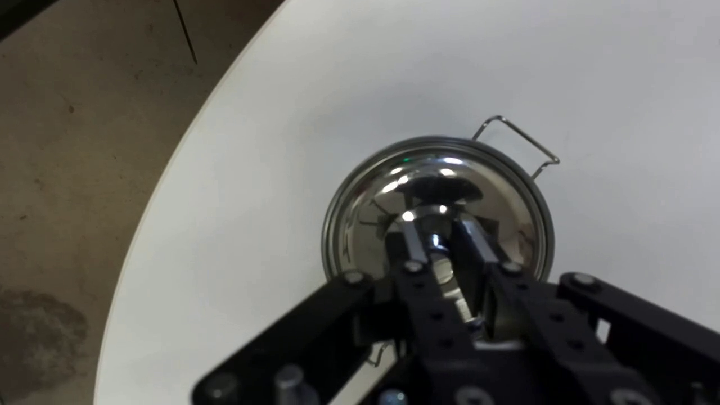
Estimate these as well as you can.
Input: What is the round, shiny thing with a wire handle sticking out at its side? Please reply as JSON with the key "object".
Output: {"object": "metal pot with a lid"}
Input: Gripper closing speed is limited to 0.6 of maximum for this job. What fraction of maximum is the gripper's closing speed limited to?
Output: The gripper's closing speed is limited to 0.6 of maximum.
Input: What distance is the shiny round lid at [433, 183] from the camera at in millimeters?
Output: about 177 mm
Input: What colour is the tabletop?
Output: White
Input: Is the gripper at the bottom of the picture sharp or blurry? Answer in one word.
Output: Blurry
